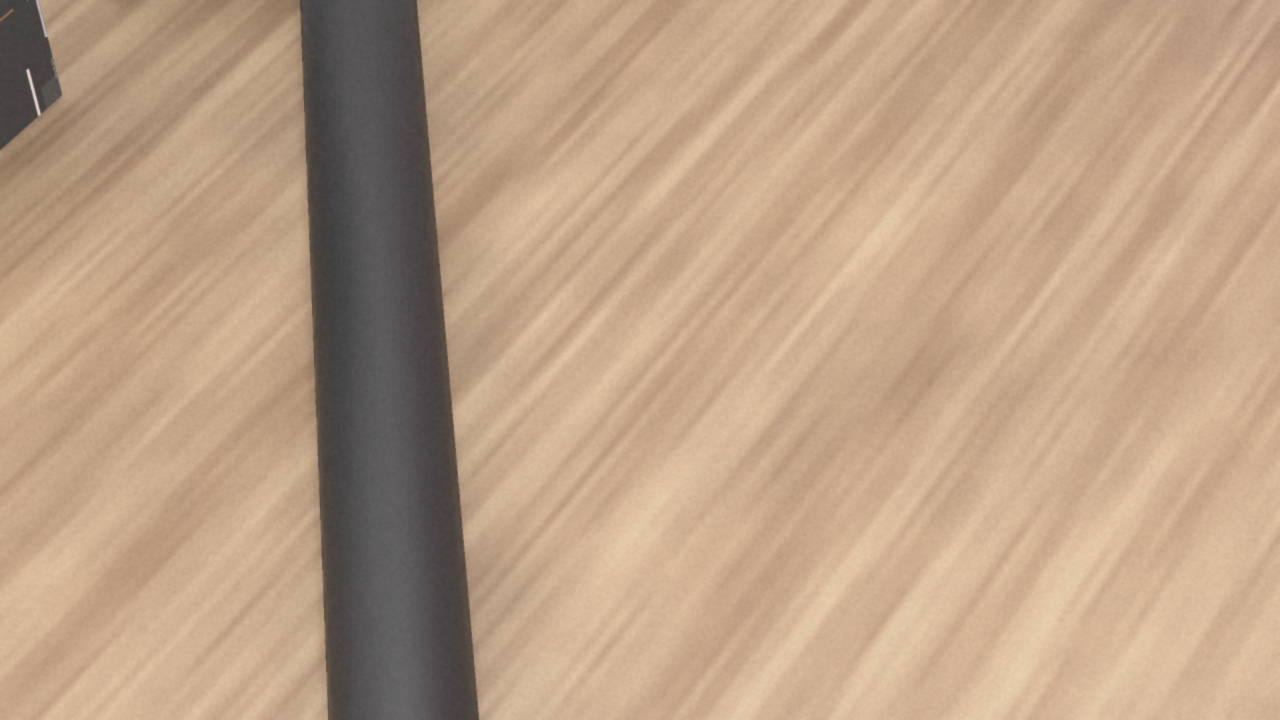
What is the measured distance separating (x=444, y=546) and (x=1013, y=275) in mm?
137

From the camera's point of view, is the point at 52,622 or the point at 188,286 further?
the point at 188,286

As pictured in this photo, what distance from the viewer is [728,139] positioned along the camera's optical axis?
56.0 centimetres

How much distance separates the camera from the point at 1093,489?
19.33 inches

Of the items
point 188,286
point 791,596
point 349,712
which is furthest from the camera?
point 188,286

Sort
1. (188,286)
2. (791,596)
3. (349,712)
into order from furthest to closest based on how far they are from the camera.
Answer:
(188,286) → (791,596) → (349,712)

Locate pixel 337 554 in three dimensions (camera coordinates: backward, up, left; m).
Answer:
(-0.459, -0.033, 0.052)

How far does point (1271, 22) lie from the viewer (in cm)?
58.0

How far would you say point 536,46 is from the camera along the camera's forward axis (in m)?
0.582

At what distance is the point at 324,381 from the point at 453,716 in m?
0.081

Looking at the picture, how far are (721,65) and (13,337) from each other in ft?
0.527

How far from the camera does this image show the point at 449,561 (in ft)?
1.504

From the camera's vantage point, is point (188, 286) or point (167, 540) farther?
point (188, 286)

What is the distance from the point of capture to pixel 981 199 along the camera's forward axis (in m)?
0.545

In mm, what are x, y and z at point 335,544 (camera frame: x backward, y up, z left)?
(-461, -32, 52)

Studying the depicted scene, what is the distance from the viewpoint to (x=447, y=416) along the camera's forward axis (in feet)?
1.593

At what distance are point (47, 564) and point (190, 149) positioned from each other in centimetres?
11.2

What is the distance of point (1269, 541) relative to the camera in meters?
0.481

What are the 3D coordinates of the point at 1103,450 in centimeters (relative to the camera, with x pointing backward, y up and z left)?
(-49.7, -1.7, -8.6)

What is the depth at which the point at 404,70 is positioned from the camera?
1.789 ft
